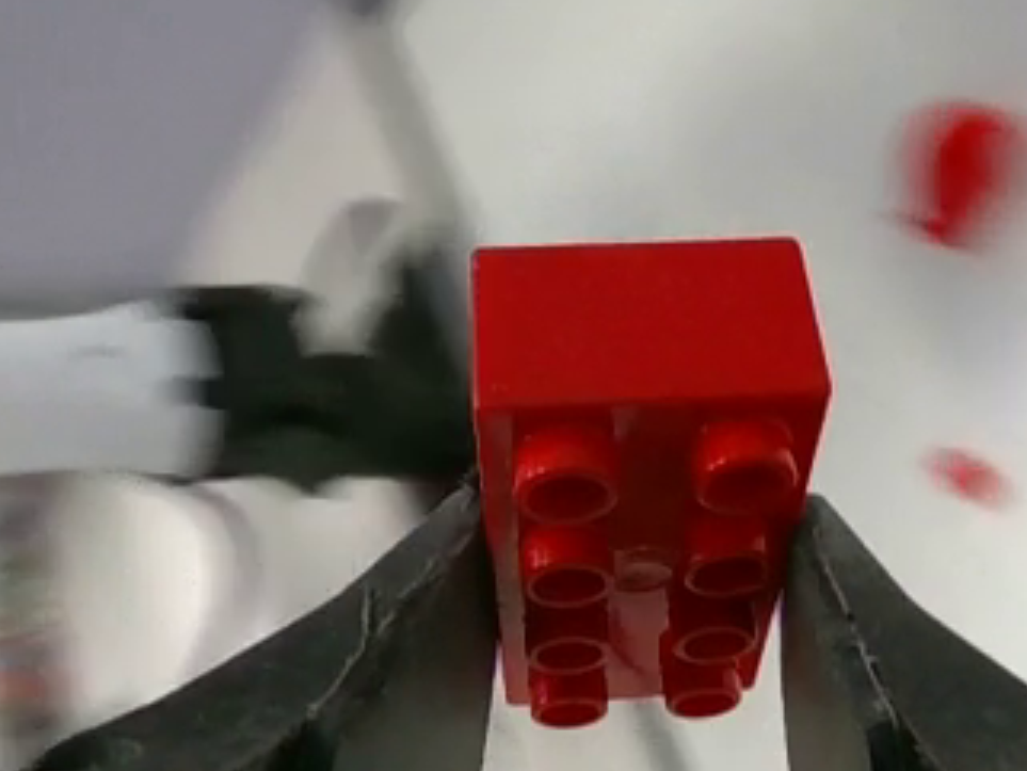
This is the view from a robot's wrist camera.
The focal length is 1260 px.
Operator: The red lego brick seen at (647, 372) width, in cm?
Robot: Probably around 3.1 cm.
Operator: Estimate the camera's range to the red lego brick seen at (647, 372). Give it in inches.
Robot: About 4.3 in from the camera.
